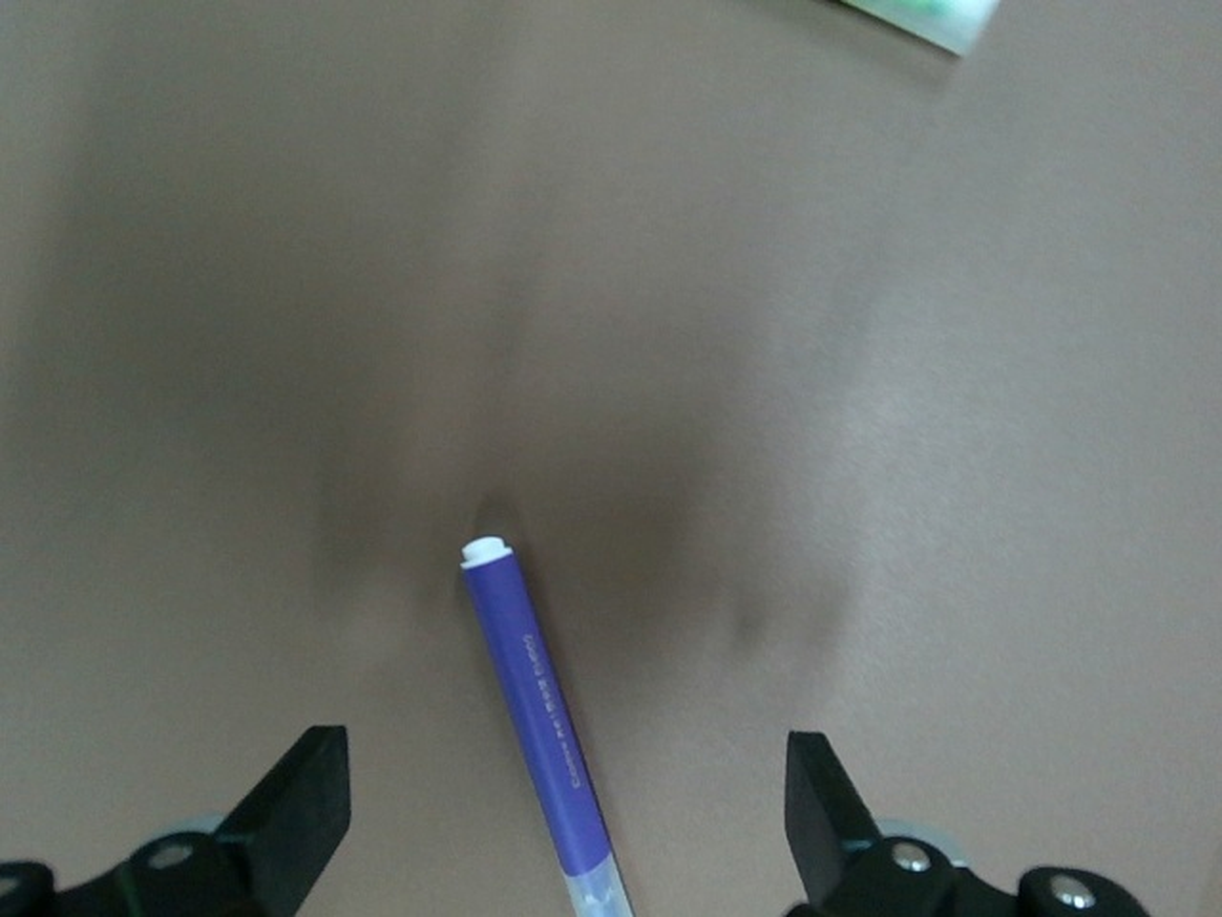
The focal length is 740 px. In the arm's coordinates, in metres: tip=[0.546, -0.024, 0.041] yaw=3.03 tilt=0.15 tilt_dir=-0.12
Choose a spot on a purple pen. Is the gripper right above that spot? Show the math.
Purple pen: at (489, 564)
Going straight down, the gripper lands at: (605, 669)
Gap right in the image ≈ -0.030 m
Gap up in the image ≈ 0.032 m
Image right, in the arm's axes = (cos(yaw), sin(yaw)) = (cos(3.03), sin(3.03)) = (-0.994, 0.111)
Image up, in the arm's axes = (-sin(yaw), cos(yaw)) = (-0.111, -0.994)
Move = gap right * image right + gap up * image up = -0.030 * (-0.994, 0.111) + 0.032 * (-0.111, -0.994) = (0.026, -0.035) m
Goal = tip + move = (0.546, -0.024) + (0.026, -0.035) = (0.572, -0.059) m
Distance to move = sqrt(0.026^2 + (-0.035)^2) = 0.044 m
Lined up (within 0.02 m)? 0.044 >= 0.02, so no
